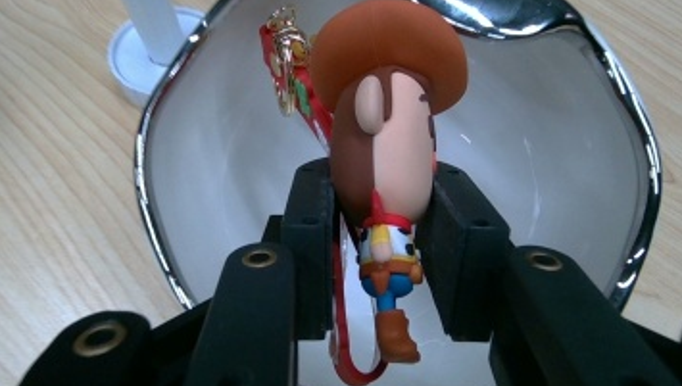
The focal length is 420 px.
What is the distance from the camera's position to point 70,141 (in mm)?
205

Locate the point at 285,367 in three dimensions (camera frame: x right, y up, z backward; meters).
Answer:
(-0.007, -0.021, -0.051)

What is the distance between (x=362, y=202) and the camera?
85mm

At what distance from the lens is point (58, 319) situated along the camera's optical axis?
0.173m

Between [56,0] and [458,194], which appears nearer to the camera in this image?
[458,194]

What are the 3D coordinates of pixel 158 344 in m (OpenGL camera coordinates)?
(-0.028, -0.023, -0.064)

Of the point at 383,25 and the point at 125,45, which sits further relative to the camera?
the point at 125,45

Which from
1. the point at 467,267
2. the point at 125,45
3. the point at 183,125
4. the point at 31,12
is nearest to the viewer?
the point at 467,267

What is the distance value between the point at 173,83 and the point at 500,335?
102 mm

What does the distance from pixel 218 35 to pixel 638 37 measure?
25.8cm

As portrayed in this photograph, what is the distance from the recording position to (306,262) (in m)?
0.075

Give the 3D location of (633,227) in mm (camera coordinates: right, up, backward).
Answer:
(69, -8, -98)

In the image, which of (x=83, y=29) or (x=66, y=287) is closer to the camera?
(x=66, y=287)

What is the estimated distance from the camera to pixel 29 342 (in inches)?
6.67

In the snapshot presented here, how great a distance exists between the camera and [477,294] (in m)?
0.076

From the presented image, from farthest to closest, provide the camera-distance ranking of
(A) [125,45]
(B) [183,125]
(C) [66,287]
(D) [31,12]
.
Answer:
(D) [31,12] → (A) [125,45] → (C) [66,287] → (B) [183,125]

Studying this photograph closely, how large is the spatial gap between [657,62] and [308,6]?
0.241 meters

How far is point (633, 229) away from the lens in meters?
0.098

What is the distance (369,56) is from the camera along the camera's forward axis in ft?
0.272

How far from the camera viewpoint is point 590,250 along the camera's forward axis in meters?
0.110

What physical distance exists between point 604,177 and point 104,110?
22.0 centimetres

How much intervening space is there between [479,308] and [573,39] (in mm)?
67
